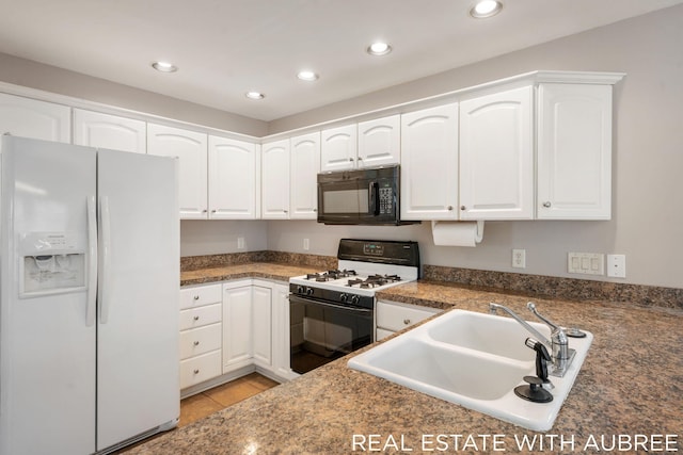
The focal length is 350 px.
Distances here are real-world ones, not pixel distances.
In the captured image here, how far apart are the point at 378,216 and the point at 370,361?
1.51 m

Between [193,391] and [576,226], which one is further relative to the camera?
[193,391]

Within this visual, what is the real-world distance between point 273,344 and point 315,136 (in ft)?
5.71

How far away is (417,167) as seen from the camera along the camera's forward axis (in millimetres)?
2377

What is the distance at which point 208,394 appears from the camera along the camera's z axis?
108 inches

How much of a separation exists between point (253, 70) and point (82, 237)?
156cm

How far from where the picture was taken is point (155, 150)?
2730mm

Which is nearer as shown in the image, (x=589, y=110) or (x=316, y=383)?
(x=316, y=383)

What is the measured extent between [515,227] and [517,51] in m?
1.12

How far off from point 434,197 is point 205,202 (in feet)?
6.25

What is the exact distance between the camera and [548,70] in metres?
2.00

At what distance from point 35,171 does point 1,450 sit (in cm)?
133

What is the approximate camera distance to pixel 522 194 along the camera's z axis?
1.96 meters

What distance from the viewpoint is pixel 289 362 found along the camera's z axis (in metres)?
2.72

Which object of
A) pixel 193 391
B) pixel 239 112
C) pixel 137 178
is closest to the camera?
pixel 137 178

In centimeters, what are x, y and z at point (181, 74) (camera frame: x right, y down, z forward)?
(-118, -113, 261)

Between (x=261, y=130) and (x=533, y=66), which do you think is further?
(x=261, y=130)

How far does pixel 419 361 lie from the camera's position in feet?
4.20

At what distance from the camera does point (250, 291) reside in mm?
3004

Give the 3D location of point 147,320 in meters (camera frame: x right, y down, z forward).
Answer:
(-1.15, 0.55, 2.10)

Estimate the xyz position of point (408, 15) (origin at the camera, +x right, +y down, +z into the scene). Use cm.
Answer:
(35, -111, 185)

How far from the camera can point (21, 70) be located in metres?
2.36

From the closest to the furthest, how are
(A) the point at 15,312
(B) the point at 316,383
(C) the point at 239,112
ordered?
(B) the point at 316,383
(A) the point at 15,312
(C) the point at 239,112
